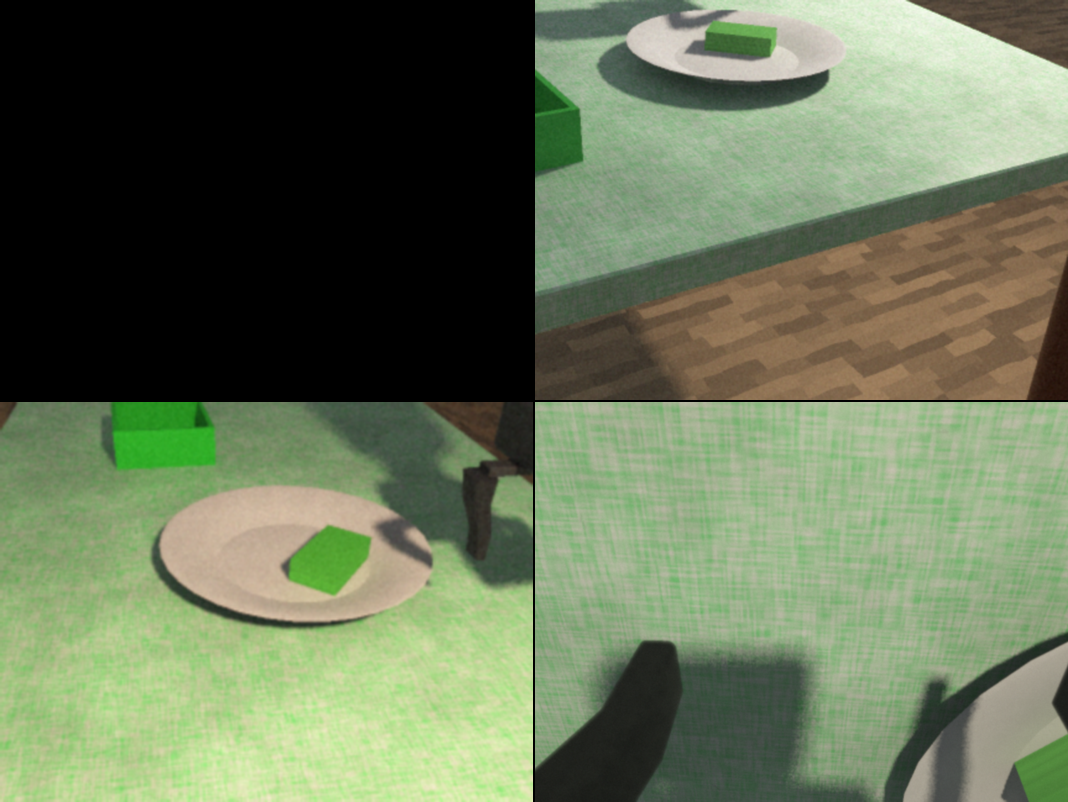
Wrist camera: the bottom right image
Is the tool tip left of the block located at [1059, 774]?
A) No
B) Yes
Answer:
B
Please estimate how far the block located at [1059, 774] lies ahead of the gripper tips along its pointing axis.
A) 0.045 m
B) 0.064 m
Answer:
A
